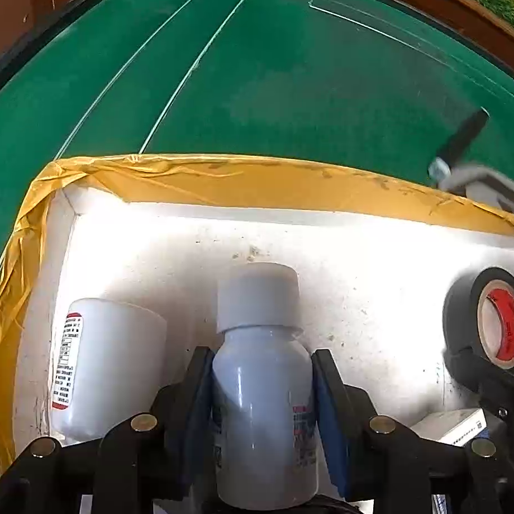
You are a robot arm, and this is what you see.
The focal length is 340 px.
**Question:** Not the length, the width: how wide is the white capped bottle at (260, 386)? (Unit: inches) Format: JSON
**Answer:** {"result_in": 1.2}

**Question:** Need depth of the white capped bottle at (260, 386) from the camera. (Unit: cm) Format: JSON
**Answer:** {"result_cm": 9.1}

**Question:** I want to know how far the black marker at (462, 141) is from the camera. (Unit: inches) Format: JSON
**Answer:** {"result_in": 8.4}

